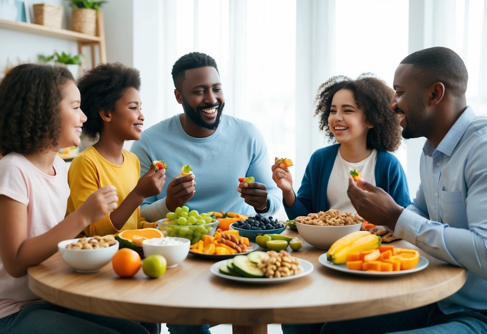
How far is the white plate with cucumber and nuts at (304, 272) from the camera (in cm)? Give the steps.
Opposite edges: (210, 271), (313, 269)
Actual span ≈ 27.1 cm
Apparent span = sqrt((313 - 210)^2 + (271 - 269)^2) = 103 px
Focal length ≈ 470 px
Distance = focal length * actual span / apparent span = 470 * 27.1 / 103 = 123.7 cm
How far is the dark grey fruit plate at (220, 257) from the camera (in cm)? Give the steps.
Opposite edges: (193, 255), (259, 247)
Actual span ≈ 21.0 cm
Apparent span = sqrt((259 - 193)^2 + (255 - 247)^2) = 66 px
Distance = focal length * actual span / apparent span = 470 * 21.0 / 66 = 149.5 cm
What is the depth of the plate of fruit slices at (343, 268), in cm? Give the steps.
Opposite edges: (319, 262), (428, 265)
Actual span ≈ 30.5 cm
Apparent span = sqrt((428 - 319)^2 + (265 - 262)^2) = 109 px
Distance = focal length * actual span / apparent span = 470 * 30.5 / 109 = 131.5 cm
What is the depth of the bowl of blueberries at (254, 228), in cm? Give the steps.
Opposite edges: (229, 228), (285, 226)
Actual span ≈ 20.0 cm
Apparent span = sqrt((285 - 229)^2 + (228 - 226)^2) = 56 px
Distance = focal length * actual span / apparent span = 470 * 20.0 / 56 = 167.9 cm
